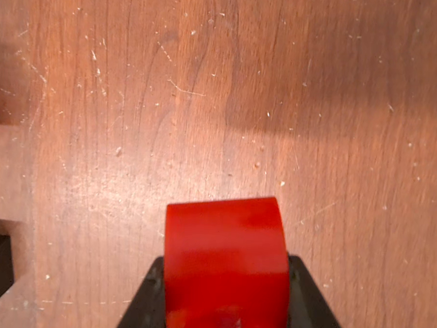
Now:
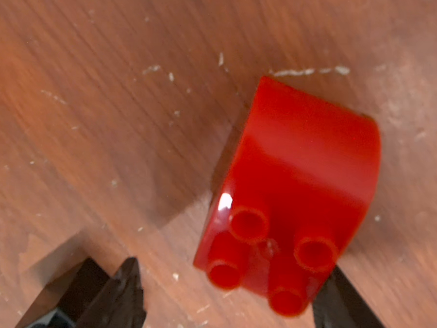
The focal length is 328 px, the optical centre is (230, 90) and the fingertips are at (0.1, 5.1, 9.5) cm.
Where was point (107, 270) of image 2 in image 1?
[12, 247]
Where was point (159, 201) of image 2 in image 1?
[71, 240]
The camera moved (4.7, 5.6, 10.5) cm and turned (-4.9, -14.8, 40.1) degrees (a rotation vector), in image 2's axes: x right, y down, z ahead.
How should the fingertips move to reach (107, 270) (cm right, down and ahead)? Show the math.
Same point in image 1: (12, 247)
Lens distortion: small, but non-square pixels can throw off triangulation
Estimated depth: about 12.0 cm
Right of the camera: about -4.5 cm
Down from the camera: about 6.2 cm
Offset = (right, down, depth) - fingertips = (-4.5, 6.2, 12.0) - (0.1, 5.1, 9.5) = (-4.6, 1.1, 2.5) cm
Between the fingers? no
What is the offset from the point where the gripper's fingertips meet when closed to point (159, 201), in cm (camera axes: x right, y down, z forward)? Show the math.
Same point in image 1: (71, 240)
Lens distortion: small, but non-square pixels can throw off triangulation
Estimated depth: about 10.7 cm
Right of the camera: about -2.3 cm
Down from the camera: about 3.4 cm
Offset = (right, down, depth) - fingertips = (-2.3, 3.4, 10.7) - (0.1, 5.1, 9.5) = (-2.4, -1.7, 1.2) cm
Between the fingers? no
